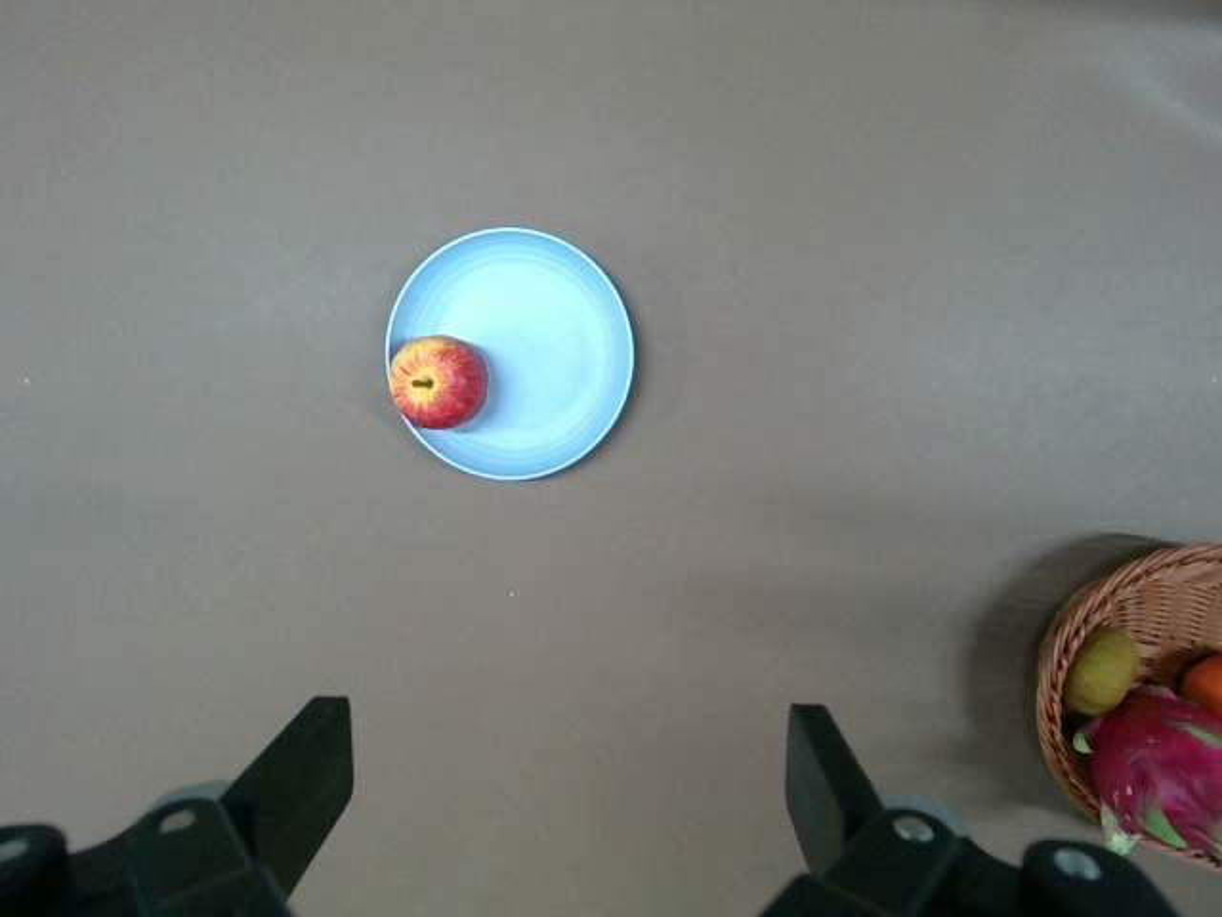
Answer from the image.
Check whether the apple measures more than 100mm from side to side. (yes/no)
no

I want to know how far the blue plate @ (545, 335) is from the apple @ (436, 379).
98mm

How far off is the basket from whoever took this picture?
583mm

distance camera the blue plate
601mm

